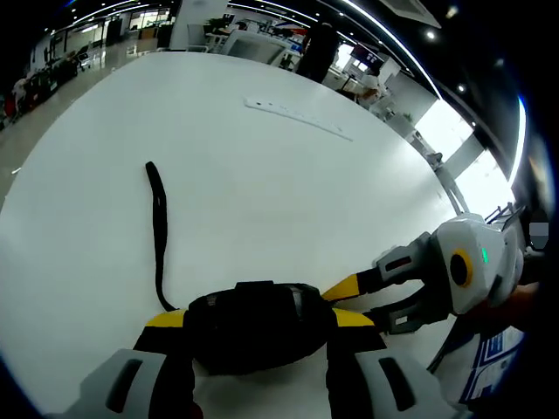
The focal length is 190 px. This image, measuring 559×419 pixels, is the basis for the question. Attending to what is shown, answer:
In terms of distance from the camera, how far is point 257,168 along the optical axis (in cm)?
23.6

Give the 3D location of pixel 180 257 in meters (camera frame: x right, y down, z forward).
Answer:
(-0.081, 0.035, 0.154)

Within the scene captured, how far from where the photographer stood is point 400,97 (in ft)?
8.79

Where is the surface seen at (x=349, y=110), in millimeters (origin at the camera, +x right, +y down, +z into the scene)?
(293, -395, 531)

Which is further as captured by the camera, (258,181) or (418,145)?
(418,145)

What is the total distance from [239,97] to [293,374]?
1.520 feet

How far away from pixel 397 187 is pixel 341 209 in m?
0.25

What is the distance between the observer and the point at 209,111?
27.2 centimetres

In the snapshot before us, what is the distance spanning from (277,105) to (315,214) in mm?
280

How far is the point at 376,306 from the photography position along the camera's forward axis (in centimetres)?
19.2

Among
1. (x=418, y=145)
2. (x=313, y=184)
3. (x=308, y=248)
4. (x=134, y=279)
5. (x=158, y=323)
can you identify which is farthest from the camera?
(x=418, y=145)

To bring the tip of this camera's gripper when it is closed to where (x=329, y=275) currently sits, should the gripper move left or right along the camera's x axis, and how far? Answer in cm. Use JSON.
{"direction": "right", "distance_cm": 6.6}

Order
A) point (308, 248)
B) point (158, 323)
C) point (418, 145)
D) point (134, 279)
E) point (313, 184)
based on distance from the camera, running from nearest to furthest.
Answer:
point (158, 323) → point (134, 279) → point (308, 248) → point (313, 184) → point (418, 145)

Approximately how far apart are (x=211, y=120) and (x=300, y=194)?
186 mm

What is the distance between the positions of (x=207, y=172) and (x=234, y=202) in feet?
0.17

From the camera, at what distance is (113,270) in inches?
4.89

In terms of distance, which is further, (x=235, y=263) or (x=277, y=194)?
(x=277, y=194)

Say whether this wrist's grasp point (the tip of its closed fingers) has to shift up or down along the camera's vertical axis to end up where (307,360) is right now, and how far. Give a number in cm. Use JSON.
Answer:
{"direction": "down", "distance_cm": 8.0}

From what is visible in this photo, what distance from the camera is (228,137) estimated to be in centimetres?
25.0

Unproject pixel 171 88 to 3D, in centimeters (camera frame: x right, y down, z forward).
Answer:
(-21.1, -28.8, 28.6)

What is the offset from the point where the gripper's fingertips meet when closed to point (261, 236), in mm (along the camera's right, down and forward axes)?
(-11, -42, 76)

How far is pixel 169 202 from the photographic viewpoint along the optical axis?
0.18 metres

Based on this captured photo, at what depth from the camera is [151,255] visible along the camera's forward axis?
146 millimetres

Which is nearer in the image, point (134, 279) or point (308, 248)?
point (134, 279)

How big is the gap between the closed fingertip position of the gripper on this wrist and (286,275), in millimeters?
66

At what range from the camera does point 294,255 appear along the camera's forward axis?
0.19 metres

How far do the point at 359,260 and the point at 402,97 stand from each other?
4.79 m
